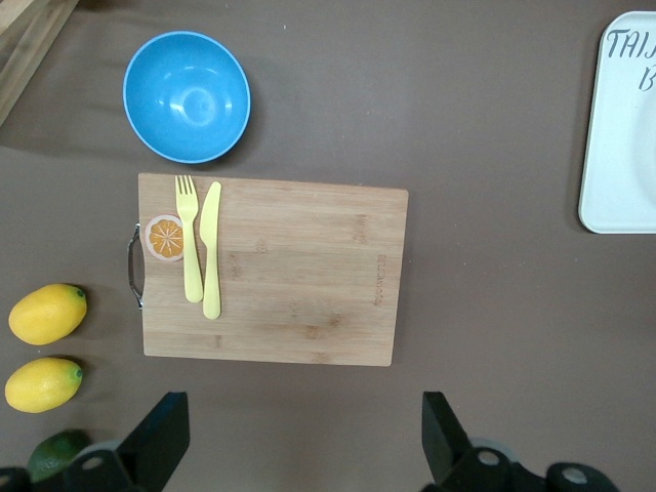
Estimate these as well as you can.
(1) Less than 5 centimetres between the lens and the surface at <576, 478>?
Solution: no
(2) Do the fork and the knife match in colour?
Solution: Yes, both pale yellow.
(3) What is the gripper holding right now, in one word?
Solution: Nothing
(4) At what distance from the camera does the board near <298, 278> appear? Answer in centimeters. Don't use digits.
Solution: fifty-one centimetres
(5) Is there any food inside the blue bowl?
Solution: No, the blue bowl is empty.
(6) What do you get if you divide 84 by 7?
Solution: Dividing 84 by 7 gives 12.
(7) Can you measure the surface at <566, 210> to the surface at <492, 195>? Answer in centimeters. Don't use digits.
Solution: ten centimetres
